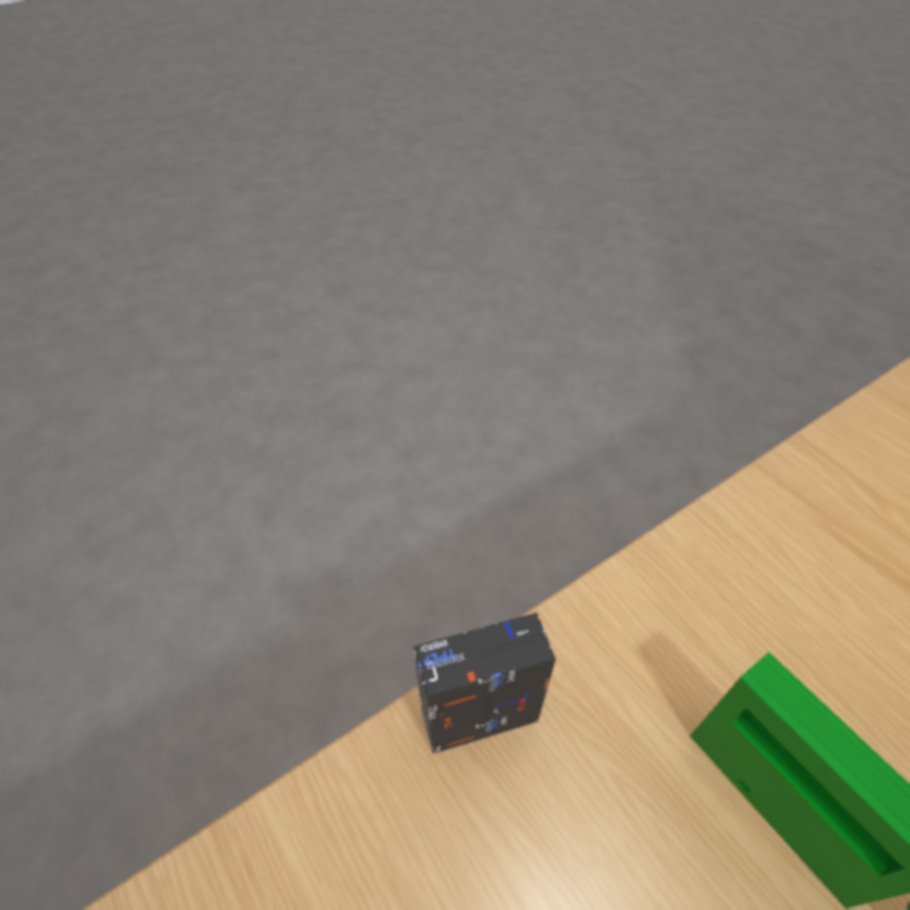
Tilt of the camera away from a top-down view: 40°
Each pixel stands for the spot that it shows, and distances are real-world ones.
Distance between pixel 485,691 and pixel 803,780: 152 mm
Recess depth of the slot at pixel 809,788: 6 mm
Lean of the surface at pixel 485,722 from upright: 0°
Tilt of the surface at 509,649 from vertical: 90°
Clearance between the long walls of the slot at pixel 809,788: 21 mm
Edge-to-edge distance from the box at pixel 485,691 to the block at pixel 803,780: 83 mm
